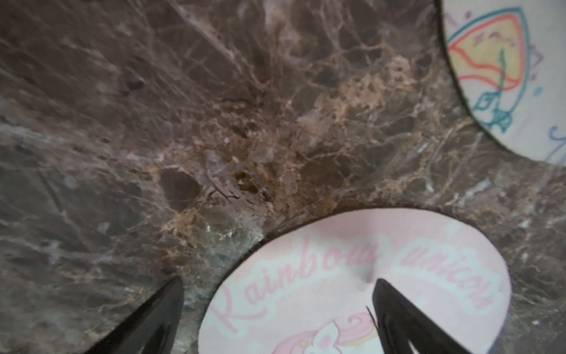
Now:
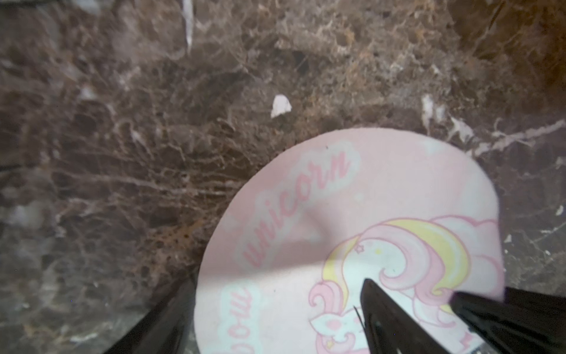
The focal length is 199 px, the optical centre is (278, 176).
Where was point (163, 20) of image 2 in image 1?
out of view
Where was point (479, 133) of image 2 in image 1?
out of view
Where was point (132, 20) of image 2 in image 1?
out of view
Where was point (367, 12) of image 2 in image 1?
out of view
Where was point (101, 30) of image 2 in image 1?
out of view
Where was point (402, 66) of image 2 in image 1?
out of view
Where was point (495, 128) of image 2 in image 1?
out of view
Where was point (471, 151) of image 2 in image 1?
out of view
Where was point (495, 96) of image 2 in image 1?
out of view
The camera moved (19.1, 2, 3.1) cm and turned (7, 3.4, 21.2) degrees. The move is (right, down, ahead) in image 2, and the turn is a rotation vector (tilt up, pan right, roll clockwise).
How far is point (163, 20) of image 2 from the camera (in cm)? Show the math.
Match in image 1: out of view, so can't triangulate
Depth by eye ~ 7.5 cm
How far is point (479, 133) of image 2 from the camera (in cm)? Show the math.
Match in image 1: out of view, so can't triangulate
Depth by eye ~ 11.9 cm
